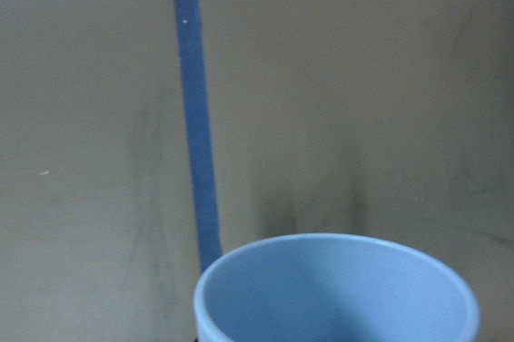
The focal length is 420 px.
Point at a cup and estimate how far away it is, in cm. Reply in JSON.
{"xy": [320, 323], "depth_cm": 15.9}
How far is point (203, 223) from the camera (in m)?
0.183
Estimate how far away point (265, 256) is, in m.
0.164
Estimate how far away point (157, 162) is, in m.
0.179
